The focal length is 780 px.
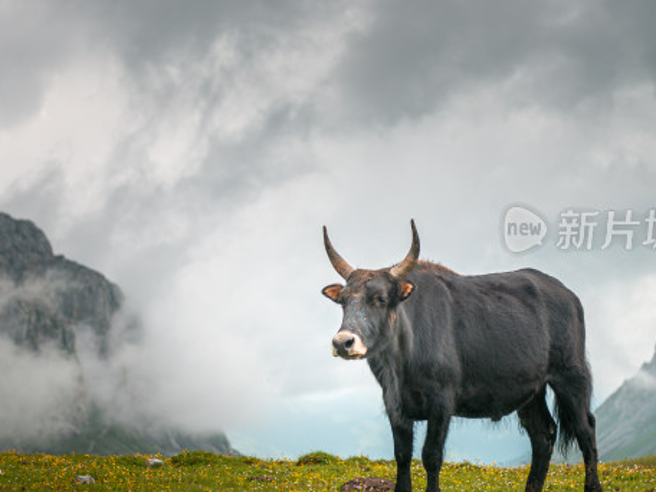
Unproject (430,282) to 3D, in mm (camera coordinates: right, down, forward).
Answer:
(2443, 893, 19146)

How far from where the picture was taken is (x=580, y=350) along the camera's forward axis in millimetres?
21265

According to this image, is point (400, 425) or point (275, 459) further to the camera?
point (275, 459)

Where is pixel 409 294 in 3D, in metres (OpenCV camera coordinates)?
(1.78, 1.08, 17.64)

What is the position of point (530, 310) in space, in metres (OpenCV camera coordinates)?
(5.03, 1.62, 20.25)

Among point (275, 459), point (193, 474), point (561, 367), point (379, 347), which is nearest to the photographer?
point (379, 347)

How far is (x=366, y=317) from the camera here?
16.9 meters

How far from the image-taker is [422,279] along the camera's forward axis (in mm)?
19075

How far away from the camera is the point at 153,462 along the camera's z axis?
1063 inches

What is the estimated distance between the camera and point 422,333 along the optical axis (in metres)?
18.0

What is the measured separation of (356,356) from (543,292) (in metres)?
7.06

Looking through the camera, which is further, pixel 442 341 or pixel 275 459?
pixel 275 459

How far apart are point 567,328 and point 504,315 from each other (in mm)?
2152

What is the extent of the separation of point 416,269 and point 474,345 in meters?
2.26

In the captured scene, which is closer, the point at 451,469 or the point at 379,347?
the point at 379,347

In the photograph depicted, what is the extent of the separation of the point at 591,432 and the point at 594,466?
0.92 m

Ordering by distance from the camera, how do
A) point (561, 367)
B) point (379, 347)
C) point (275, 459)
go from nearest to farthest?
point (379, 347)
point (561, 367)
point (275, 459)

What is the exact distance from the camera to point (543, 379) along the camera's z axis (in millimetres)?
20174

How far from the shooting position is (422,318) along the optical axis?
1820cm

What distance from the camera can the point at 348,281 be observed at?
17631mm

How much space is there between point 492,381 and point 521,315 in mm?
1968

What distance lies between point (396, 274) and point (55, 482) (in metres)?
11.6

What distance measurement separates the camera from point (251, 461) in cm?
2816
